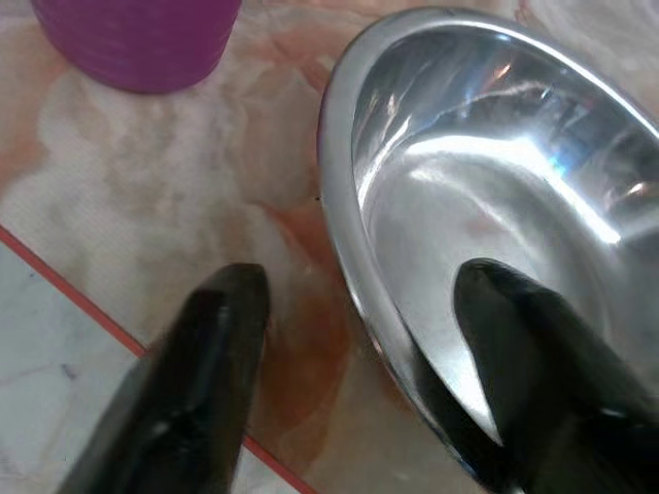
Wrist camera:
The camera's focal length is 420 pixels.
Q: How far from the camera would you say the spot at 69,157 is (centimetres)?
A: That's 11.6 centimetres.
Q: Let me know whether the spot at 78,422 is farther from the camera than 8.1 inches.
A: no
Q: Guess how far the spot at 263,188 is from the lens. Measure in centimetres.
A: Its depth is about 13.4 centimetres.
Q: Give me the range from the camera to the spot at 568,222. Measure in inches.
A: That's 7.0 inches.
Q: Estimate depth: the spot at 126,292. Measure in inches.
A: Somewhere near 4.2 inches.
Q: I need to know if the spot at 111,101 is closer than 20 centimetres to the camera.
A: yes
